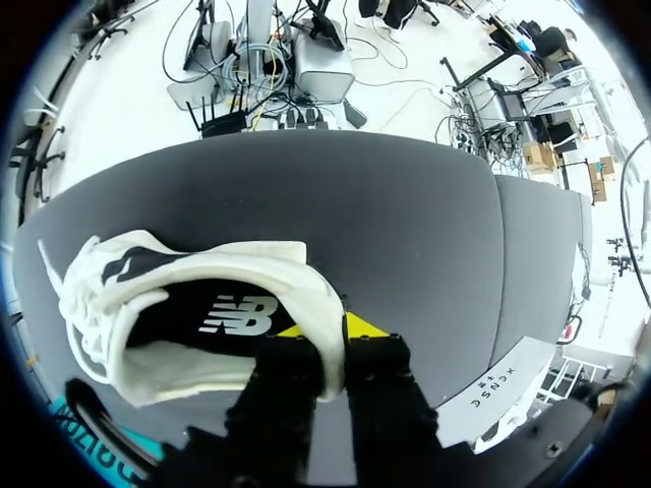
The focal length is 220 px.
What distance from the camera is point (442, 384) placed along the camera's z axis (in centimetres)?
23.6

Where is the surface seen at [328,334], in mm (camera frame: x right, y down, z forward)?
(-1, 39, 82)

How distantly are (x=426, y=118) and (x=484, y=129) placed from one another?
1.685 feet

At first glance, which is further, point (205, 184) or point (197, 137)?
point (197, 137)

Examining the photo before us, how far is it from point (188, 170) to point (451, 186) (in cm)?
28.9

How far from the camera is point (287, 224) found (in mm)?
184

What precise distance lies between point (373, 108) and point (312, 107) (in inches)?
17.45

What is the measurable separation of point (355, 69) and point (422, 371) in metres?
1.456

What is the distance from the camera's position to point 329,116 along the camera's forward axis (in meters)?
0.828

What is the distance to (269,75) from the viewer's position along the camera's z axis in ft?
2.384

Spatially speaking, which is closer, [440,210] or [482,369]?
[440,210]

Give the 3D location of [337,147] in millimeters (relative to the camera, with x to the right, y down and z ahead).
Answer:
(7, -88, 195)

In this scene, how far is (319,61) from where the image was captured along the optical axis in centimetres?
62.1

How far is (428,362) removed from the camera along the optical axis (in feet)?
0.738

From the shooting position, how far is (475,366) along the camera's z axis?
25.5cm

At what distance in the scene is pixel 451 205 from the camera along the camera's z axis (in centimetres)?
22.8

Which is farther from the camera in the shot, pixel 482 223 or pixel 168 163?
pixel 482 223
